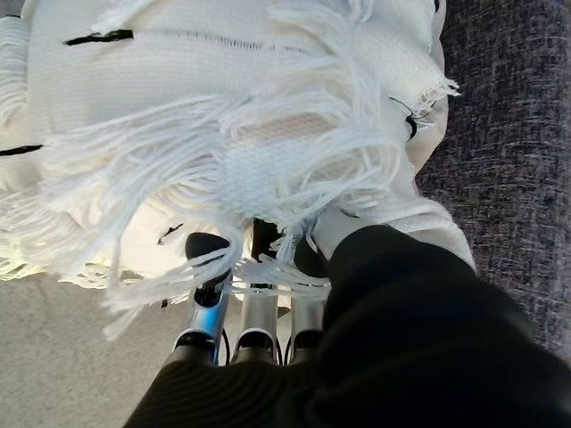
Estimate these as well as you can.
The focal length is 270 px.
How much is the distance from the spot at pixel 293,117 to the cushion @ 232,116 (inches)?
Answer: The Euclidean distance from the spot at pixel 293,117 to the cushion @ 232,116 measures 0.7 in.
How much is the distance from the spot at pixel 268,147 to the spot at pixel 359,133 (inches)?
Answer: The Euclidean distance from the spot at pixel 268,147 to the spot at pixel 359,133 measures 1.1 in.
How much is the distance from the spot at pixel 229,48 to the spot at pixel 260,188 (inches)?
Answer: The Euclidean distance from the spot at pixel 229,48 to the spot at pixel 260,188 measures 1.7 in.
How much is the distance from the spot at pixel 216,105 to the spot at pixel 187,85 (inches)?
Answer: The Euclidean distance from the spot at pixel 216,105 to the spot at pixel 187,85 measures 0.5 in.
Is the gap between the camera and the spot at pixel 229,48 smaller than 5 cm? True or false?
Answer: False
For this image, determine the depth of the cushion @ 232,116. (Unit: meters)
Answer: In this image, the depth of the cushion @ 232,116 is roughly 0.084 m.
